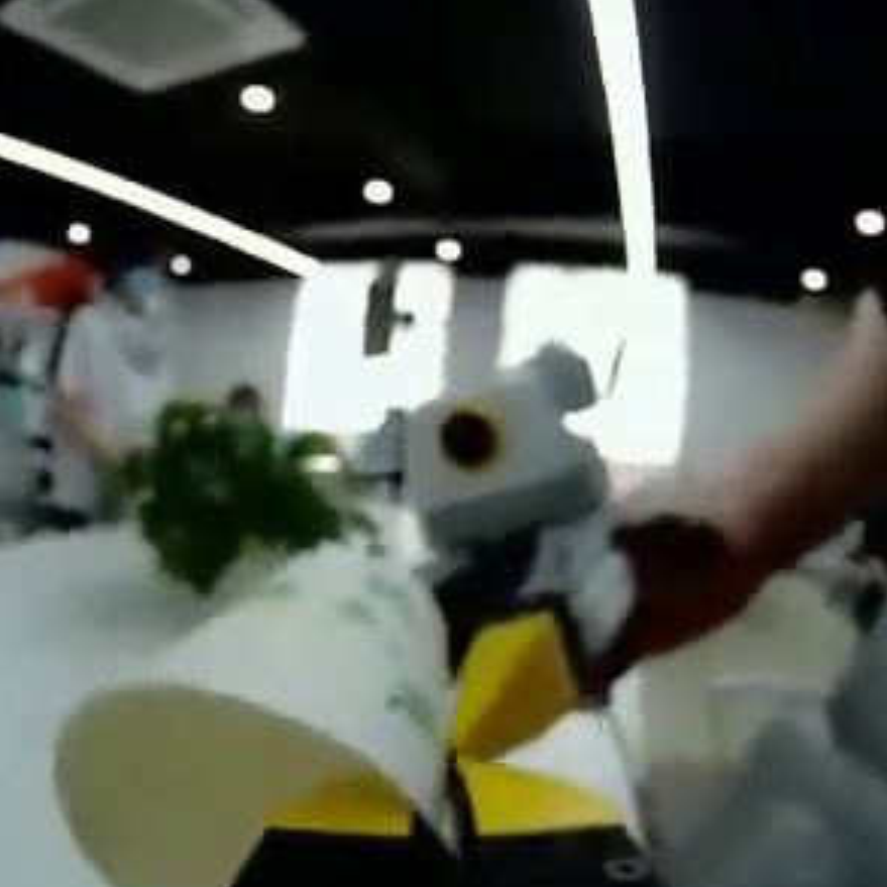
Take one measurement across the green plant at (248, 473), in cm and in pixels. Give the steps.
True size ≈ 30.3 cm
Opposite edges: (136, 520), (332, 439)
Size in pixels = √((332 − 136)² + (520 − 439)²) = 212 px
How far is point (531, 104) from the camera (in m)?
3.031
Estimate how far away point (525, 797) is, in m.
0.097
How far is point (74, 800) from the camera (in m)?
0.095
